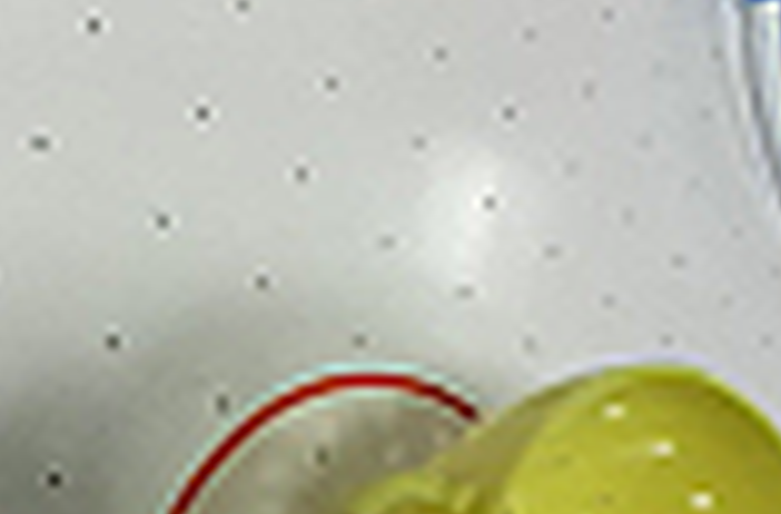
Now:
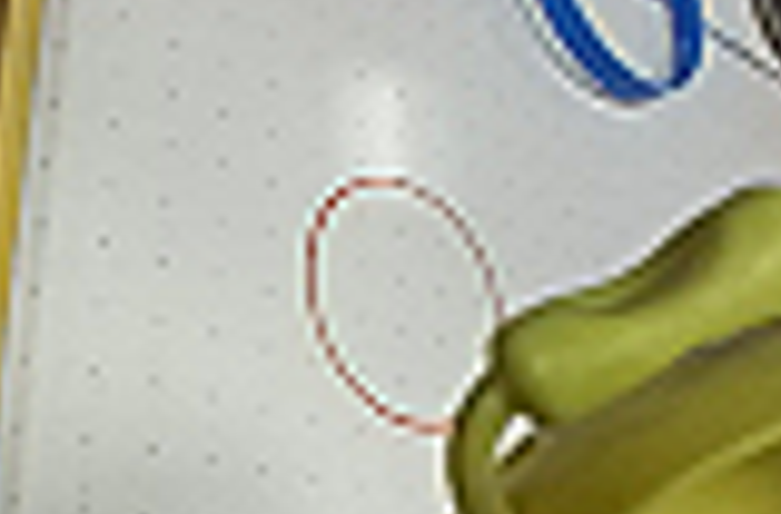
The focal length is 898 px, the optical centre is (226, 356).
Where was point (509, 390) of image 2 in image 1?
moved
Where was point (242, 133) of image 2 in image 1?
[85, 202]
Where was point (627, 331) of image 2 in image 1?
moved
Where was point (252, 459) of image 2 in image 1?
out of view
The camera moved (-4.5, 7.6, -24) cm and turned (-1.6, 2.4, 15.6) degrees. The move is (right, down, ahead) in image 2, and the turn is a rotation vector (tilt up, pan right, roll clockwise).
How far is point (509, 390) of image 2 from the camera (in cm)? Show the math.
Match in image 1: it moved, so can't triangulate
Estimated depth ~ 12.6 cm
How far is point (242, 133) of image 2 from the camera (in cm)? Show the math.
Match in image 1: (85, 202)
Lens distortion: small
Without the rotation = (85, 202) rotated by (1.6, -2.4, -15.6) degrees = (6, 224)
Parallax in x = 6 - 242 = -236 px
Pixels from centre = 6 - 226 = -220 px
Depth = (focal length * move right - pixels from centre * move ahead) / parallax = (898 * (-4.5) - (-220) * (-24)) / (-236) = (-4041 - 5280) / (-236) = -9321 / (-236) = 39.5 cm
